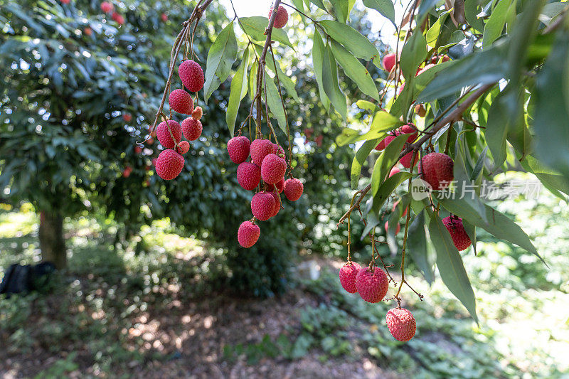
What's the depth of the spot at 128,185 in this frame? 1.398 m
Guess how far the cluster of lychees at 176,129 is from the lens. 0.437 m
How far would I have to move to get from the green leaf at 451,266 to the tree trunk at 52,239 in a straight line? 2.782 m
